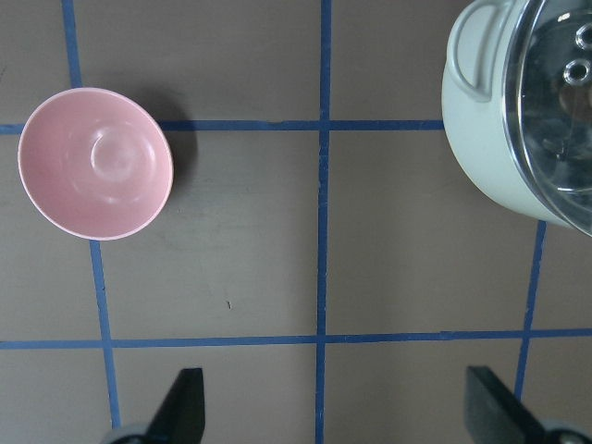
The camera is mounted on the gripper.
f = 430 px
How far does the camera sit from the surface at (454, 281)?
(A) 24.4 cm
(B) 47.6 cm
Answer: B
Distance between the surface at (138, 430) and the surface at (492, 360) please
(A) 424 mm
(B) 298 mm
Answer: A
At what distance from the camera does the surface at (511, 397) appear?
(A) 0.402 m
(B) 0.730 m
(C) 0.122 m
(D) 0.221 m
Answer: C
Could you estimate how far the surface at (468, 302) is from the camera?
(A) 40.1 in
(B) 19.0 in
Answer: B
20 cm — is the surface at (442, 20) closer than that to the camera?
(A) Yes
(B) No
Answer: B
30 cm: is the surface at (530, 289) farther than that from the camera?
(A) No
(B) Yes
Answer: B
